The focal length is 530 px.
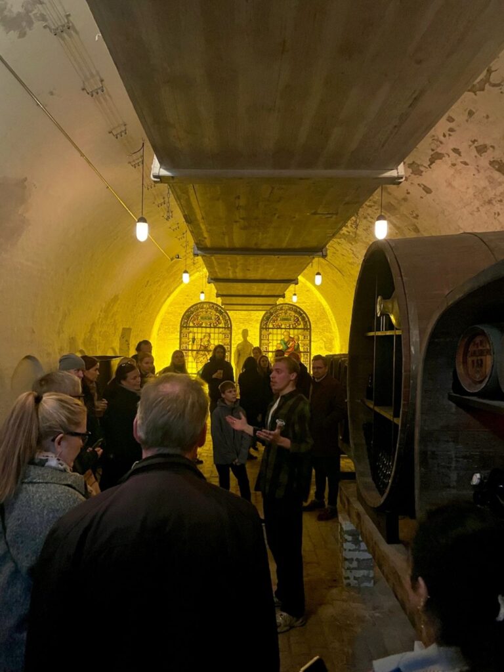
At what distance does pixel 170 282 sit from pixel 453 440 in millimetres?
14868

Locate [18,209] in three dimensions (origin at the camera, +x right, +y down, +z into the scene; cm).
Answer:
(-246, -134, 559)

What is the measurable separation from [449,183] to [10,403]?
5788mm

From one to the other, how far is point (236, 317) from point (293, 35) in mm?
17385

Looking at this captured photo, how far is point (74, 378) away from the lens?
130 inches

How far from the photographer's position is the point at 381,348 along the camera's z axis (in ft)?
11.5

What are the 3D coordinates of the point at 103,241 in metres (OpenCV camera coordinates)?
(-2.46, -1.56, 8.78)

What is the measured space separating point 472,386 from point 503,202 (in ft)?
14.3

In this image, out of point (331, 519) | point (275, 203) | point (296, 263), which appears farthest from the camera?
point (296, 263)

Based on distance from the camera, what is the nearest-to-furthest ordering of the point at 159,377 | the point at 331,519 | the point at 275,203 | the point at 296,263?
1. the point at 159,377
2. the point at 275,203
3. the point at 331,519
4. the point at 296,263

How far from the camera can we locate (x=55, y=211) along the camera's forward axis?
6.48 meters

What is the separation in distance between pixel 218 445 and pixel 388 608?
229 centimetres

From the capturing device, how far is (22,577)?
1.77 m

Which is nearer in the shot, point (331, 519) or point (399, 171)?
point (399, 171)

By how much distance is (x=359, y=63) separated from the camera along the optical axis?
2410 millimetres

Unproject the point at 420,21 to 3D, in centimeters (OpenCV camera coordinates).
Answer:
(66, -123, 208)

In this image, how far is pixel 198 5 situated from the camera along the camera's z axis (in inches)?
78.8

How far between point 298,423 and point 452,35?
7.77ft

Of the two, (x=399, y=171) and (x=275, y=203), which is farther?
(x=275, y=203)

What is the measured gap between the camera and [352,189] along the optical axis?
13.6 feet

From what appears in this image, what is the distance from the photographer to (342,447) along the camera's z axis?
17.7 ft

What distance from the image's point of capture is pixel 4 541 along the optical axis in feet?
5.90
